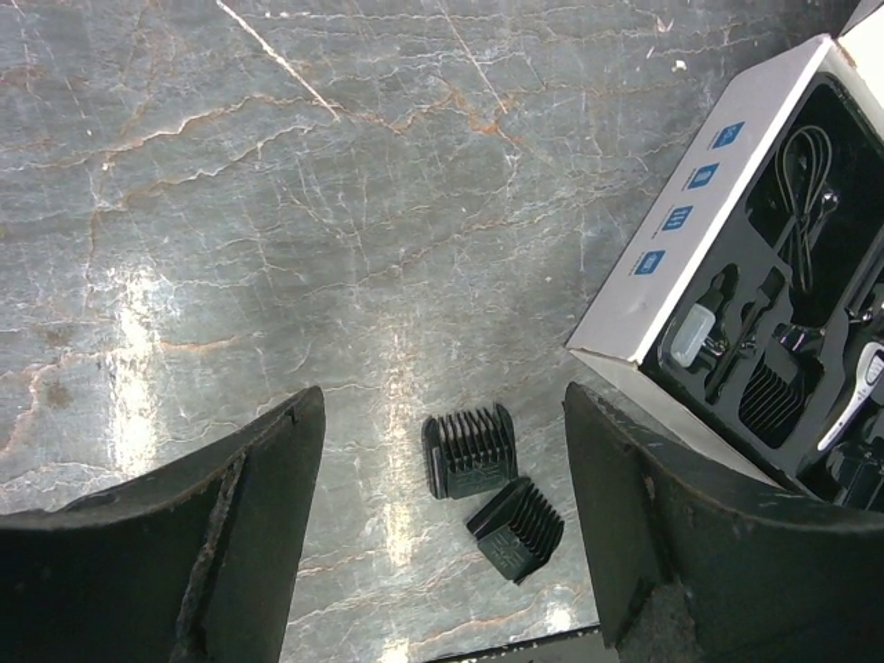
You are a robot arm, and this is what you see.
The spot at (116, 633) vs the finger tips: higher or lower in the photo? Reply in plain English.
In the photo, the spot at (116, 633) appears lower than the finger tips.
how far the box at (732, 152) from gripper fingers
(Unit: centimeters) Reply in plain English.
Measured at the fingertips, my distance to the box is 23.5 centimetres.
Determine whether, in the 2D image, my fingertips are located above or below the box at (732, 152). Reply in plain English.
The fingertips appear below the box at (732, 152) in the 2D image.
